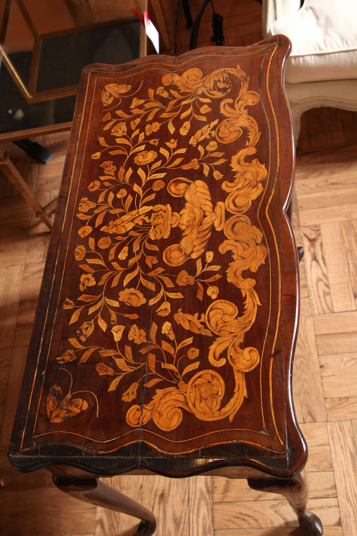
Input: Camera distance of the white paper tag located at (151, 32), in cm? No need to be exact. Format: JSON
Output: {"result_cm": 140}
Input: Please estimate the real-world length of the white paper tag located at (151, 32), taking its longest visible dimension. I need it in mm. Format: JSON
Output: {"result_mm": 91}
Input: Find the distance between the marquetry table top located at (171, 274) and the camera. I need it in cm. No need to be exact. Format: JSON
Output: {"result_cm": 104}
